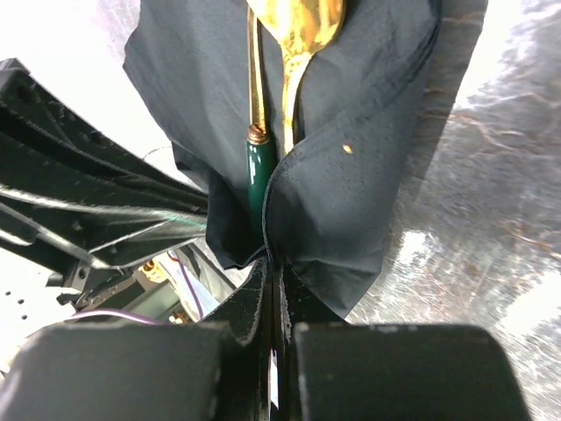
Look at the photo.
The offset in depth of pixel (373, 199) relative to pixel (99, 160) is -6cm.
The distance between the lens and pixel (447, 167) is 8cm.
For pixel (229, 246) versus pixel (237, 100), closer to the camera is pixel (237, 100).
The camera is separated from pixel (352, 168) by 10cm.
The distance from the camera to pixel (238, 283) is 34cm.
